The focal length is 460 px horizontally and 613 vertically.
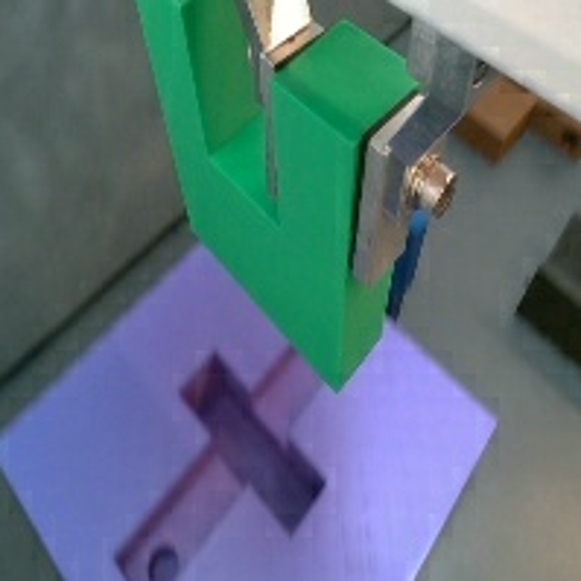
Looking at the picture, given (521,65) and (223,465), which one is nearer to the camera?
(521,65)

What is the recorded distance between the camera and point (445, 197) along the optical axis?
0.374ft

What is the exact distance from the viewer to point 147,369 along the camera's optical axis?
0.312 meters

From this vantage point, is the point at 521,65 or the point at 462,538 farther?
the point at 462,538

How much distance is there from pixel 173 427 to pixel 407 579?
157 mm

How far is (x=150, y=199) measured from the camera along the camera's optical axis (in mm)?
423

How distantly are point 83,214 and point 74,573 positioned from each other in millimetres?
224

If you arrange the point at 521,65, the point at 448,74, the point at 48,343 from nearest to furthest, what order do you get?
1. the point at 521,65
2. the point at 448,74
3. the point at 48,343

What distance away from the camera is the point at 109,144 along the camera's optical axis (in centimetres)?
40.2

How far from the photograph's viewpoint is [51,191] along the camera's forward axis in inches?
14.91

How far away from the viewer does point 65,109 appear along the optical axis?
0.383m

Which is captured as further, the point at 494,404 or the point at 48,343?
the point at 48,343

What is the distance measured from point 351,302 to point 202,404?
203 millimetres

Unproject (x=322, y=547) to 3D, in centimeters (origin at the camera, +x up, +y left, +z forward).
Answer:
(-11.1, -1.9, 25.9)

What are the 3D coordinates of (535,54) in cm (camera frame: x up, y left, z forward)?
(2.5, -3.4, 6.3)

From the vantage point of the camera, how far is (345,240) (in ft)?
0.442

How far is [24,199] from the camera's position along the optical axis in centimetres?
36.9

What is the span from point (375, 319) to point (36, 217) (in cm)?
31.1

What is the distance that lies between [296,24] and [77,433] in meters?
0.244

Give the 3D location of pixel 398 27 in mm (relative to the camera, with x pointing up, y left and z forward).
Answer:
(255, -140, 591)

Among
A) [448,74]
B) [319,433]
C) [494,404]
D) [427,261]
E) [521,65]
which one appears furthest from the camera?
[427,261]

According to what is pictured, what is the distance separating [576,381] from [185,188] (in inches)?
13.23

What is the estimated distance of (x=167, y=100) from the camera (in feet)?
0.606
